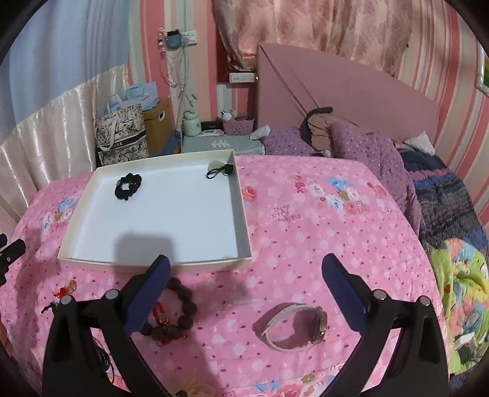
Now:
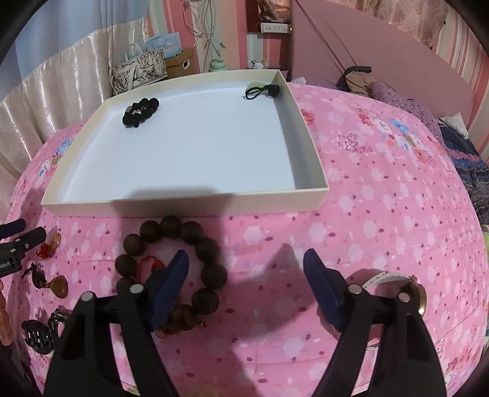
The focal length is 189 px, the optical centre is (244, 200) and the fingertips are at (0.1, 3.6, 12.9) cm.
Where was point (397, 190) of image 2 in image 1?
[317, 246]
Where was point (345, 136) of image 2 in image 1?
[279, 208]
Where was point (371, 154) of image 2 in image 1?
[298, 221]
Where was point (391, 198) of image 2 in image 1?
[310, 253]
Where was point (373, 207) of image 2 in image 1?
[294, 262]
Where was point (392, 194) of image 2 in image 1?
[311, 250]
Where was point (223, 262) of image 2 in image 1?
[194, 301]
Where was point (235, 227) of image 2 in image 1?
[200, 280]
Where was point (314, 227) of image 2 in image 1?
[248, 278]
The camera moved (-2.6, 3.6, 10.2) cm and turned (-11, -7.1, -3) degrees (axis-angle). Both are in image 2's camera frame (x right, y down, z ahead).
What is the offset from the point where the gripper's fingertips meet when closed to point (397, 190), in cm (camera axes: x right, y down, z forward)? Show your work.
In image 1: (317, 246)
Lens distortion: too large to triangulate
Depth by eye ~ 15.4 cm
Right of the camera ~ 16.5 cm
Down from the camera ~ -1.1 cm
Offset = (right, down, depth) - fingertips = (16.5, -1.1, 15.4) - (0.1, 3.6, 12.9) = (16.4, -4.7, 2.5) cm
Between the fingers? no
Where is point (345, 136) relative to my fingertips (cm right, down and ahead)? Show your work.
In image 1: (279, 208)
Lens distortion: too large to triangulate
Depth by eye ~ 19.7 cm
Right of the camera ~ 12.3 cm
Down from the camera ~ -7.8 cm
Offset = (right, down, depth) - fingertips = (12.3, -7.8, 19.7) - (0.1, 3.6, 12.9) = (12.2, -11.4, 6.8) cm
Between the fingers? no
